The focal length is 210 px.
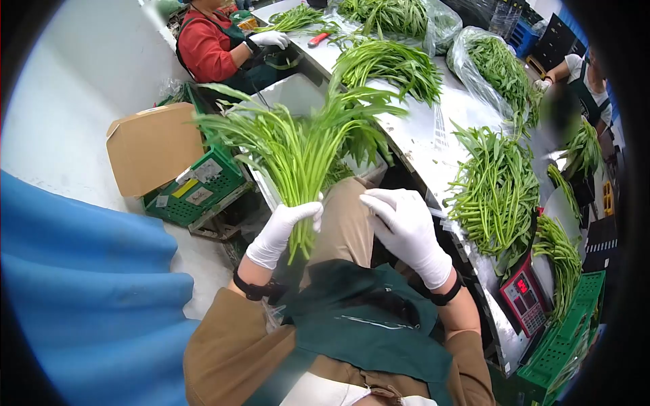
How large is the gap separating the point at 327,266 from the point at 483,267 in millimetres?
440

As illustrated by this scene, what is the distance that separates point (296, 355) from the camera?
20.6cm

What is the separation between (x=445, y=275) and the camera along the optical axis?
0.264m

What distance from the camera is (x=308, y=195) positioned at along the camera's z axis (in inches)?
13.28

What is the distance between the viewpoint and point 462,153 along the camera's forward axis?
1.592 feet

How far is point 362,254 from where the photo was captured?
0.540 metres

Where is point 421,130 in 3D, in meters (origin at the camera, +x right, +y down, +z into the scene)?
(0.319, -0.206, 0.530)

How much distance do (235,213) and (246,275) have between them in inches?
48.50

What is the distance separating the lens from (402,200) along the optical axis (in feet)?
0.886

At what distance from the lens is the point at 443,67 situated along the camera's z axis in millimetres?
623

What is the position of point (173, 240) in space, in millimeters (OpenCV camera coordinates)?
(-470, 133, 570)

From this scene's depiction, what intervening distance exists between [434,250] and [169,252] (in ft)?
2.214

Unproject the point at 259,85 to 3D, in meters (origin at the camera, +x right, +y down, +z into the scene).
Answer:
(-0.265, -0.566, 0.887)

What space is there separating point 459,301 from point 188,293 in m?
0.706

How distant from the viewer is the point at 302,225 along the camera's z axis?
34.0 centimetres

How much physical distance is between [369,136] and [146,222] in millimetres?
741

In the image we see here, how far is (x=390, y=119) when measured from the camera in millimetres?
551

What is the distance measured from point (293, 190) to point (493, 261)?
1.861 feet

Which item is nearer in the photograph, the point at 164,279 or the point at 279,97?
the point at 164,279
